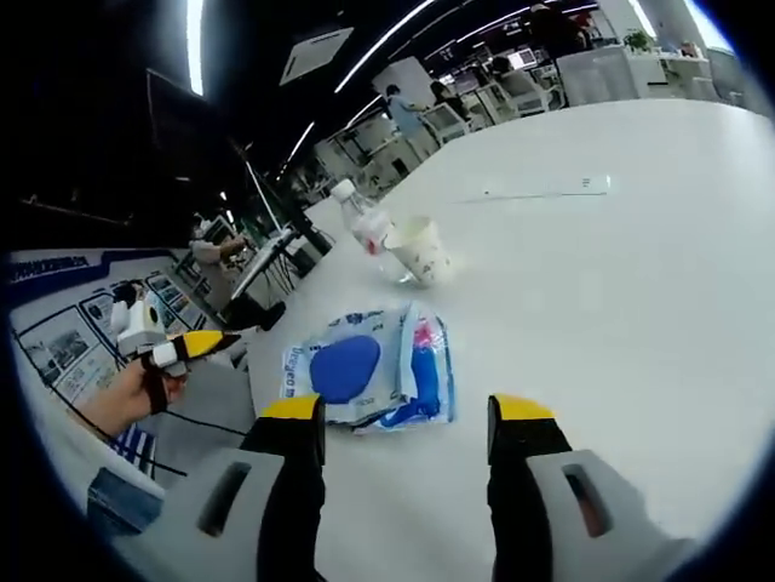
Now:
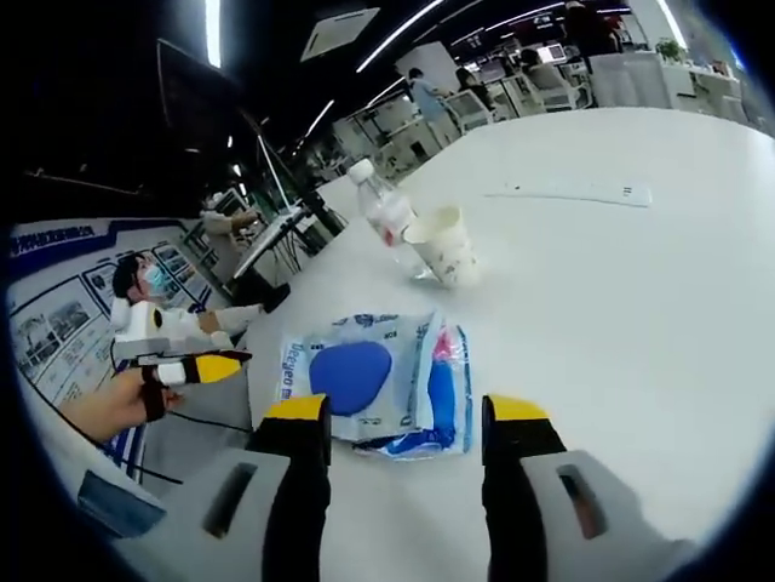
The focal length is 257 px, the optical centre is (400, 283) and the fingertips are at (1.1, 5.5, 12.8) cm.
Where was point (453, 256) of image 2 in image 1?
[428, 257]
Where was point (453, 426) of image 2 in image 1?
[437, 398]
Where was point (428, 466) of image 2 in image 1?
[417, 435]
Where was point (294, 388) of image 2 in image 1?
[297, 387]
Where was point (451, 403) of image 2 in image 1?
[434, 380]
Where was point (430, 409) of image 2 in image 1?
[414, 384]
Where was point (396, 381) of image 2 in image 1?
[385, 366]
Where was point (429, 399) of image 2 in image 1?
[413, 373]
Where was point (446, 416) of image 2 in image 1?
[431, 391]
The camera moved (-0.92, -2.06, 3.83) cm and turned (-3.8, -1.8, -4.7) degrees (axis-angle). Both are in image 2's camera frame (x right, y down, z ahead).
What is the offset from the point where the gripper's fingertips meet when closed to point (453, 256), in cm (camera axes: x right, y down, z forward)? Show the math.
Match in image 1: (428, 257)
Lens distortion: small
Without the rotation = (428, 257) rotated by (3.8, 1.8, 4.7) degrees = (439, 242)
Parallax in x = 439 - 453 = -14 px
Pixels from centre = 439 - 400 = 39 px
Depth = (focal length * move right - pixels from centre * move ahead) / parallax = (257 * (-0.92) - 39 * 3.83) / (-14) = (-236.44 - 149.37) / (-14) = -385.81 / (-14) = 27.6 cm
Right of the camera ≈ 5.8 cm
Down from the camera ≈ -3.0 cm
From the fingertips = (right, down, depth) - fingertips = (5.8, -3.0, 27.6) - (1.1, 5.5, 12.8) = (4.7, -8.5, 14.8) cm
Would the fingertips close on that exact spot? no
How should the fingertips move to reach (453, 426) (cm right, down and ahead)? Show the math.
Match in image 1: (437, 398)
Lens distortion: too large to triangulate
Depth by eye ≈ 17.6 cm
Right of the camera ≈ 4.2 cm
Down from the camera ≈ 11.2 cm
From the fingertips = (right, down, depth) - fingertips = (4.2, 11.2, 17.6) - (1.1, 5.5, 12.8) = (3.1, 5.7, 4.8) cm
Would the fingertips close on that exact spot? no
